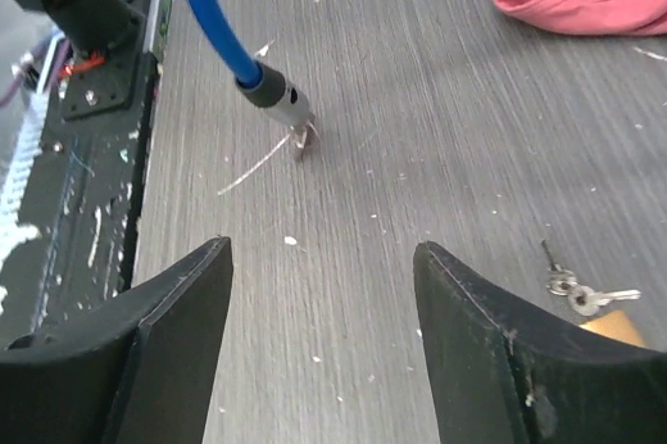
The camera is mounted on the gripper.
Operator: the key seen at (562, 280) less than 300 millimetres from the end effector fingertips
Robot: Yes
